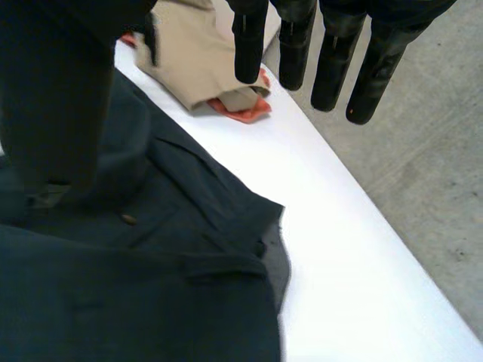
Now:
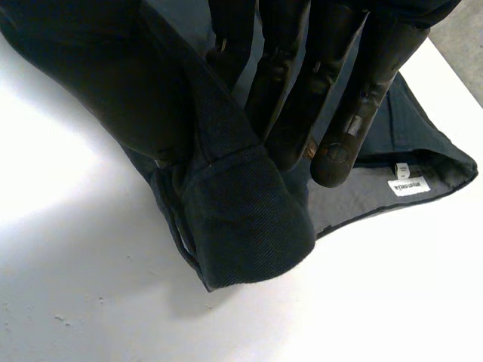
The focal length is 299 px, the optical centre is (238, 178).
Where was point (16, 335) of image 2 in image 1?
out of view
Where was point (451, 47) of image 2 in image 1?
[392, 212]
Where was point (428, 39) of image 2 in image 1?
[371, 203]
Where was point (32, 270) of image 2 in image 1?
out of view
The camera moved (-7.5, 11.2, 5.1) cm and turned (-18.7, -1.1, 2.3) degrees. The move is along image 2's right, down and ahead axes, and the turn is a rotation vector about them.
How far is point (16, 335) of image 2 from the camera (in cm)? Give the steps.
Match in image 1: out of view, so can't triangulate
Estimated depth ≈ 11.7 cm
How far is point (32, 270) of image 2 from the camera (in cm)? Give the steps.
Match in image 1: out of view, so can't triangulate
Estimated depth ≈ 12.8 cm
